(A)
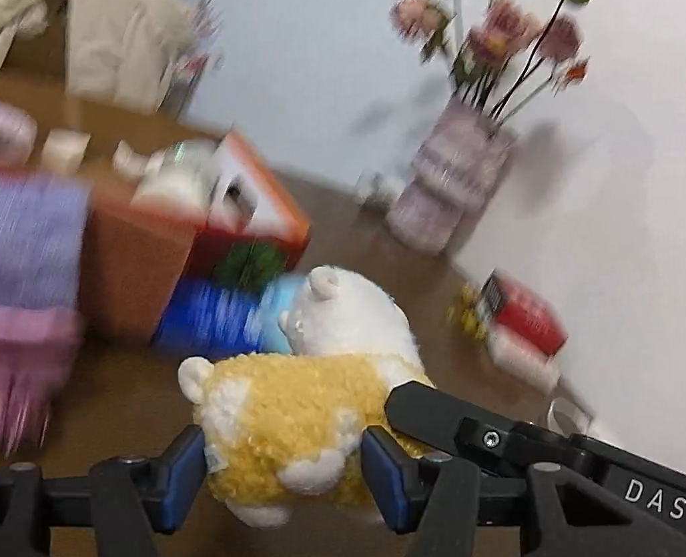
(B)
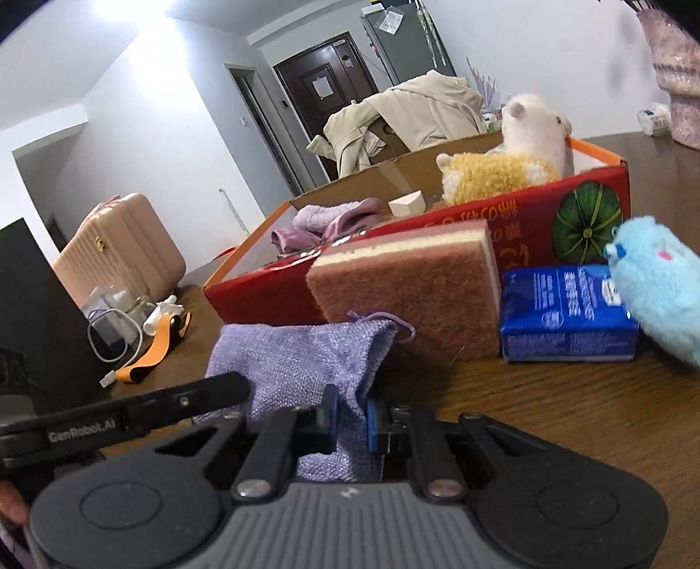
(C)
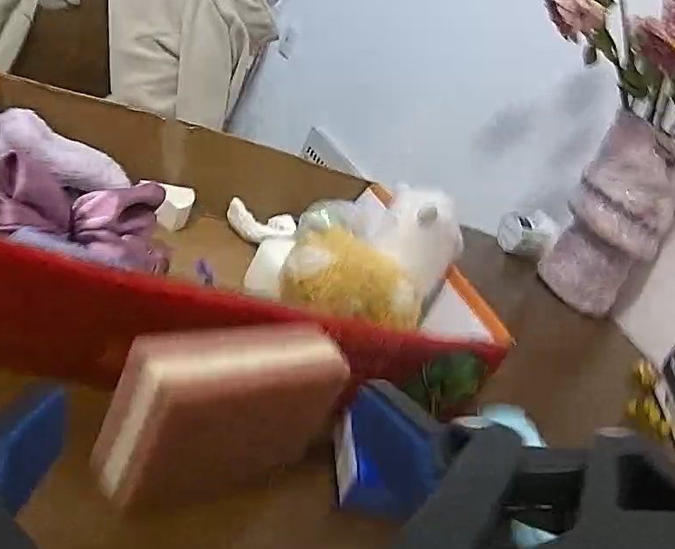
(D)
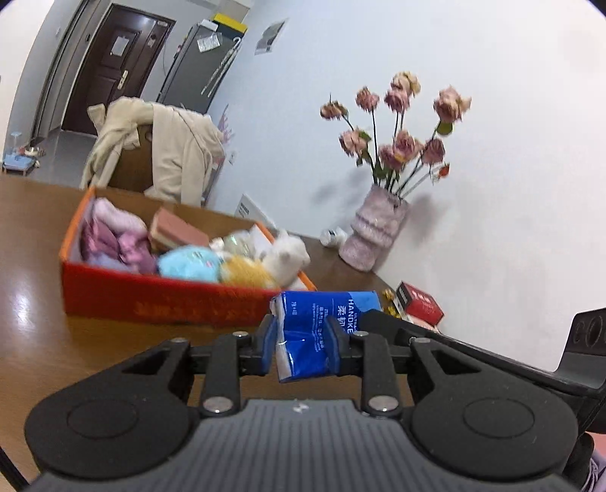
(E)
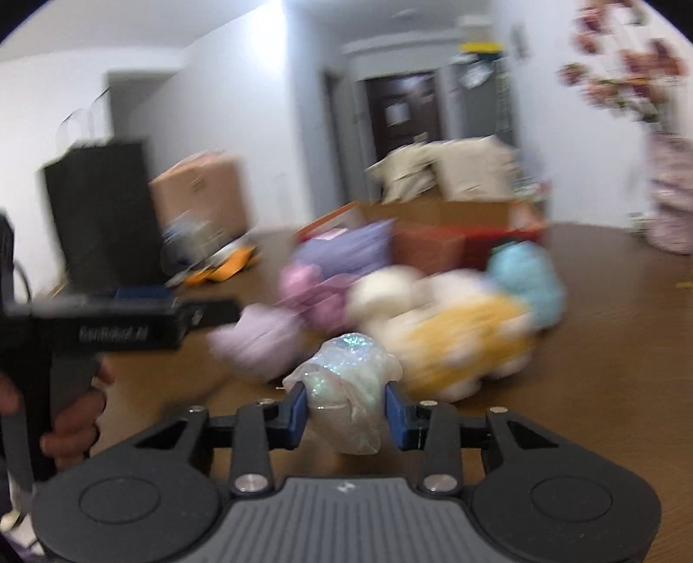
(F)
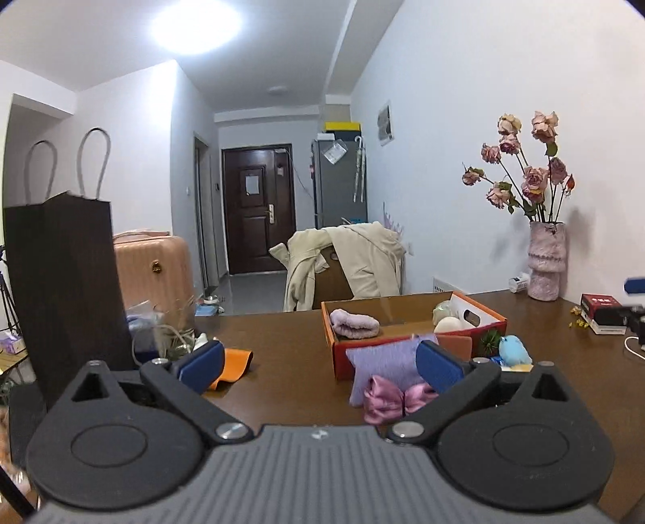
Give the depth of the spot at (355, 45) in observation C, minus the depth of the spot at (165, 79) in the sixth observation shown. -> -29.6 inches
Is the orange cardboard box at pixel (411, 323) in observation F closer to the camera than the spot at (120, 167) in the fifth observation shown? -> no
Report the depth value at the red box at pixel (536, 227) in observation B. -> approximately 6.6 inches
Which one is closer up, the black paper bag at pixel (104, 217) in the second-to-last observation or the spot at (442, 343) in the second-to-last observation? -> the spot at (442, 343) in the second-to-last observation
